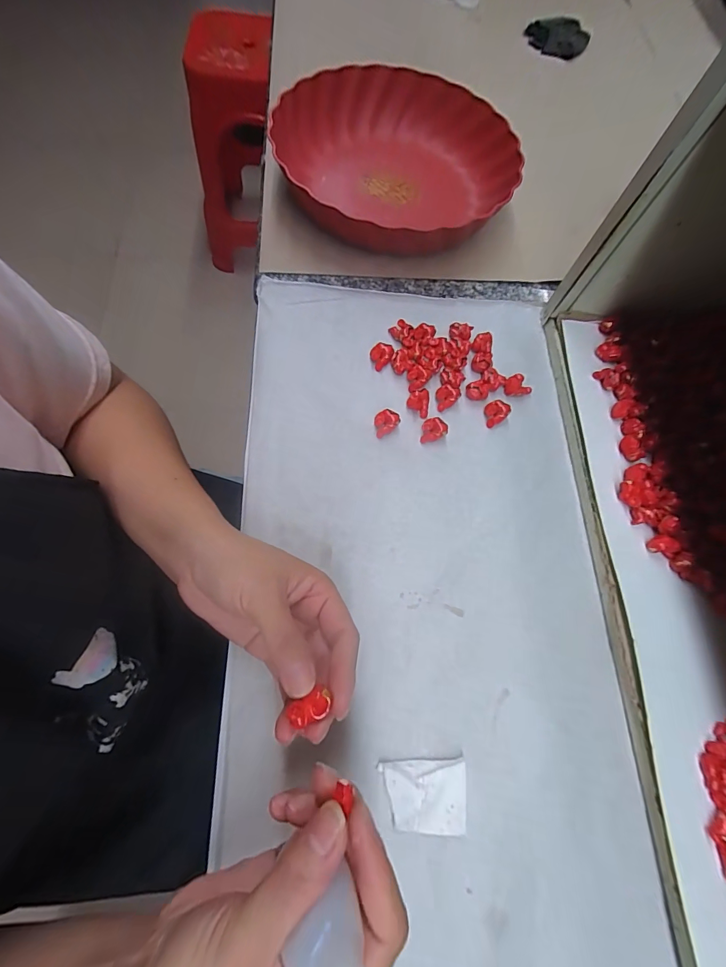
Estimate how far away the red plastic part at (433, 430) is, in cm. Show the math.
Edge pixels: (421, 429), (447, 429)
Real size ≈ 2.2 cm
Apparent size = 447 − 421 = 26 px
Focal length ≈ 370 px
Distance from the camera = focal length × real size ÷ apparent size = 370 × 2.2 ÷ 26 = 31.3 cm
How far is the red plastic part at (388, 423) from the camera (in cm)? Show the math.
Edge pixels: (386, 408), (386, 435)
Real size ≈ 2.2 cm
Apparent size = 435 − 408 = 27 px
Distance from the camera = focal length × real size ÷ apparent size = 370 × 2.2 ÷ 27 = 30.1 cm
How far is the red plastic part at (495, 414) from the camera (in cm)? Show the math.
Edge pixels: (497, 399), (497, 425)
Real size ≈ 2.3 cm
Apparent size = 425 − 399 = 26 px
Distance from the camera = focal length × real size ÷ apparent size = 370 × 2.3 ÷ 26 = 32.7 cm
